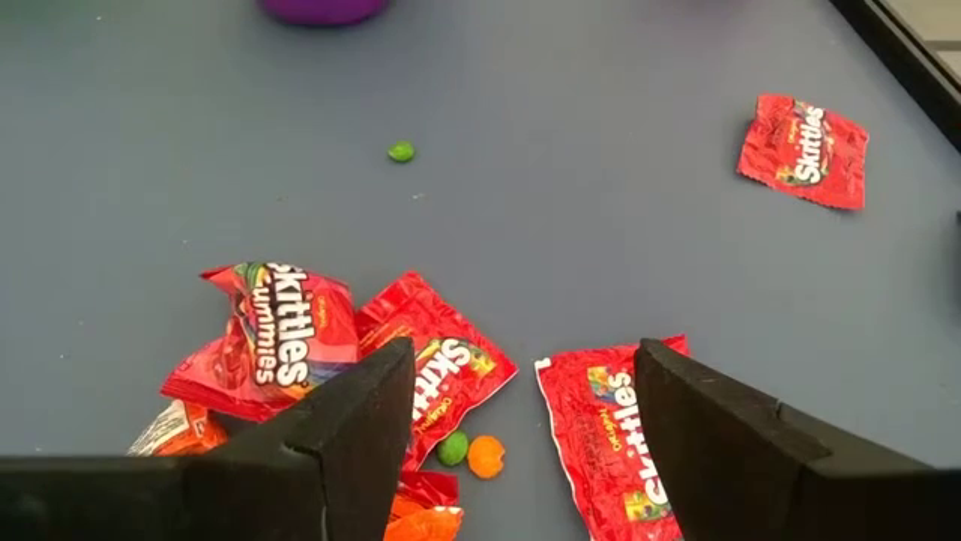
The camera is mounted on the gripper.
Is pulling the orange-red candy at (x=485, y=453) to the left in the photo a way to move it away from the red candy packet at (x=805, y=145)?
yes

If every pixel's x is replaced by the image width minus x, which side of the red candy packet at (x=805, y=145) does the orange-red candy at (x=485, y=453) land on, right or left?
right

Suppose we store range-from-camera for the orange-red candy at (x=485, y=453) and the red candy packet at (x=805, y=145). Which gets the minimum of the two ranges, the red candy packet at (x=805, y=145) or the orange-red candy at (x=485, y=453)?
the orange-red candy

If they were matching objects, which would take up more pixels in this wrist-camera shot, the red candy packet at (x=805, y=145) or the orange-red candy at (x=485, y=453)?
the orange-red candy

